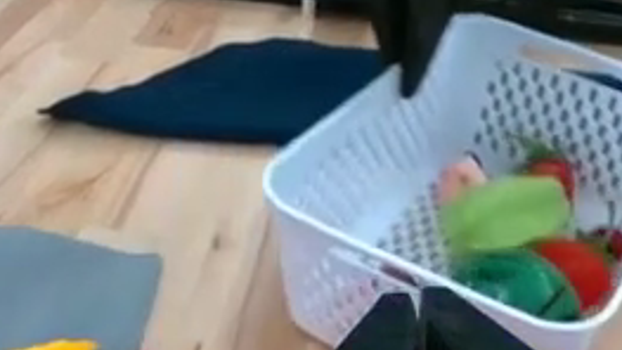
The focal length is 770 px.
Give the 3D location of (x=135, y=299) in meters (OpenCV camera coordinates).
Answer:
(-0.083, 0.059, 0.368)

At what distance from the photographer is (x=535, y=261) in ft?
1.091

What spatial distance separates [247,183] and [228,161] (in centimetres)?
2.5

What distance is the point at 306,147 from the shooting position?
1.125ft

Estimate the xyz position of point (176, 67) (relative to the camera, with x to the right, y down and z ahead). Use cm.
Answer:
(-9.4, -7.6, 54.6)

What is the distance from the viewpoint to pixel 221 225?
0.419 m

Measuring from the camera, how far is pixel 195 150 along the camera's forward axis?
0.479 metres

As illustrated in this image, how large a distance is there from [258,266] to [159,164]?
10.8 centimetres

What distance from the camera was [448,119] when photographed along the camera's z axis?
0.444 metres

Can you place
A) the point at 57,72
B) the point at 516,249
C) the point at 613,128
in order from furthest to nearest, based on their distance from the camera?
the point at 57,72
the point at 613,128
the point at 516,249

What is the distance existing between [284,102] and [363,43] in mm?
125

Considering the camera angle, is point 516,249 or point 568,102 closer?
point 516,249

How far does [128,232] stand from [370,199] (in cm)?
12.9

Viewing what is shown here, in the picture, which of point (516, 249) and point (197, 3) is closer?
point (516, 249)

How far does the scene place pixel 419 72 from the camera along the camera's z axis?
14.88 inches

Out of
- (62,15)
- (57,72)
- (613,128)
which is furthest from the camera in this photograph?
(62,15)

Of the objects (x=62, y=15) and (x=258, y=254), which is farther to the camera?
(x=62, y=15)

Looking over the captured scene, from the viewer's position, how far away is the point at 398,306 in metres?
0.098

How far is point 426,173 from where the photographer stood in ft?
1.449

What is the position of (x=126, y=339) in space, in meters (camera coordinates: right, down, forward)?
(-0.083, 0.074, 0.346)

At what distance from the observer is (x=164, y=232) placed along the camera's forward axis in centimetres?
41.2

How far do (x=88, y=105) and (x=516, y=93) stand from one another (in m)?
0.266

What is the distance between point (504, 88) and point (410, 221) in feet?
0.299
